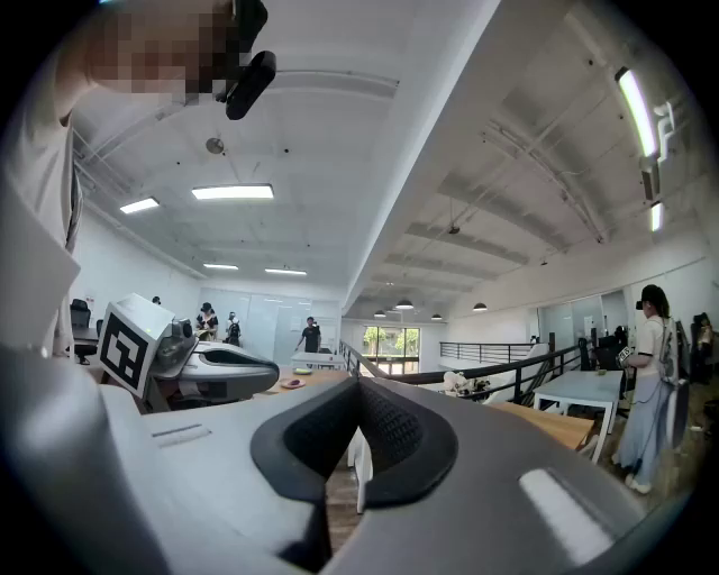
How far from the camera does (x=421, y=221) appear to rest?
3.527 metres

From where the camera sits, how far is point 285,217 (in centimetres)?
344.8

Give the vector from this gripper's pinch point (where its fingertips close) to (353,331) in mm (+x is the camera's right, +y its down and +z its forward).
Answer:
(-239, 1650, 6761)

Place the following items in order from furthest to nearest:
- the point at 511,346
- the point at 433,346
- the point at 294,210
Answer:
the point at 433,346 > the point at 511,346 > the point at 294,210

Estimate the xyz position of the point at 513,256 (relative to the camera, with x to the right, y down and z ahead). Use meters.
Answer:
(4.791, -1.054, 4.141)

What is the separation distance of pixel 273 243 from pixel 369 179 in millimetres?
3370

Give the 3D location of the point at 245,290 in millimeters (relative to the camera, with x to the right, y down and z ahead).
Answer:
(-3872, -9, 5160)

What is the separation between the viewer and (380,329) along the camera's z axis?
7.076 metres

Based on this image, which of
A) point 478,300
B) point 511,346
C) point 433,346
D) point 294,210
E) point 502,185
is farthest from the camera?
point 433,346

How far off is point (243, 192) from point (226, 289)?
474.6 centimetres

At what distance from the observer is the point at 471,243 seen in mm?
3974

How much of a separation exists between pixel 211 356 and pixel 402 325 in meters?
7.375

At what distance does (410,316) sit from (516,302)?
164.50 inches

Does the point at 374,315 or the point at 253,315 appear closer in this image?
the point at 253,315

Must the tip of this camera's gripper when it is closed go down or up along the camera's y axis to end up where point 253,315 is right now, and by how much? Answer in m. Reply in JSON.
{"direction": "down", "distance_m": 0.755}

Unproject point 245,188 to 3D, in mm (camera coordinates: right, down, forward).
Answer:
(-1345, -1214, 1609)

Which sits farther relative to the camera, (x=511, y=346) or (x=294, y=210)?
(x=511, y=346)

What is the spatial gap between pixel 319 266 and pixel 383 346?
417.7 centimetres

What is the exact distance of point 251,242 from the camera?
173.85 inches

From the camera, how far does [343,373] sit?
81.74 inches

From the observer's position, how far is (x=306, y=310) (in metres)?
5.509

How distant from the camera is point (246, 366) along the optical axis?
16.0 cm

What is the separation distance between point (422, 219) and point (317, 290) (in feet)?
12.932

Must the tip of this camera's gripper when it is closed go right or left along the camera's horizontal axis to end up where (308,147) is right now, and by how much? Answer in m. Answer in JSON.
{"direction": "left", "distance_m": 0.702}

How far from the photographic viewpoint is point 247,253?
16.301 ft

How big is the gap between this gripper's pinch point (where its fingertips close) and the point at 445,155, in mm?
1036
